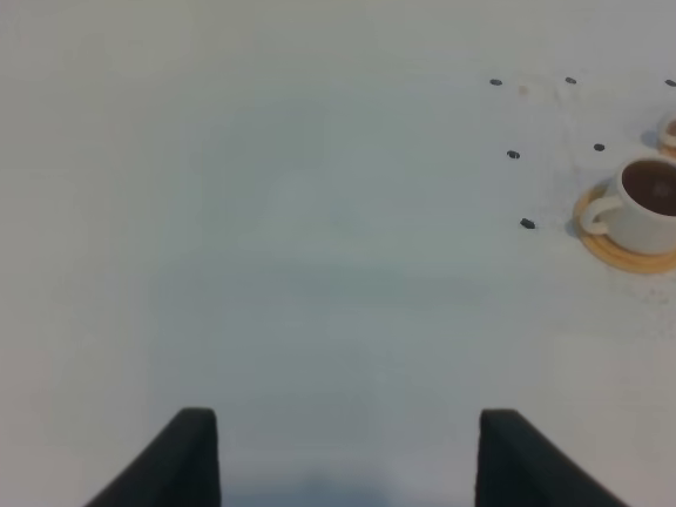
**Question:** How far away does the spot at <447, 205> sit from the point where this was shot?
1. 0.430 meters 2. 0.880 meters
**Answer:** 1.

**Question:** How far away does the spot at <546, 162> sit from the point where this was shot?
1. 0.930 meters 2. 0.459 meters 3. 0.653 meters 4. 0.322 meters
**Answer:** 2.

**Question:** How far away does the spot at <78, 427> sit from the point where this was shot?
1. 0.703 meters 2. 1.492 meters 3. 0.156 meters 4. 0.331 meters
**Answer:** 4.

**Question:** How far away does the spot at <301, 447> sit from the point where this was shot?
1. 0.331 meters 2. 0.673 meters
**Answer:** 1.

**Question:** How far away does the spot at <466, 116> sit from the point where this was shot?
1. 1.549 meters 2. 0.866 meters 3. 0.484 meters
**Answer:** 3.

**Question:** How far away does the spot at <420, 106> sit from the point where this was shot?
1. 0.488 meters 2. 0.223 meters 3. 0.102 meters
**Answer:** 1.

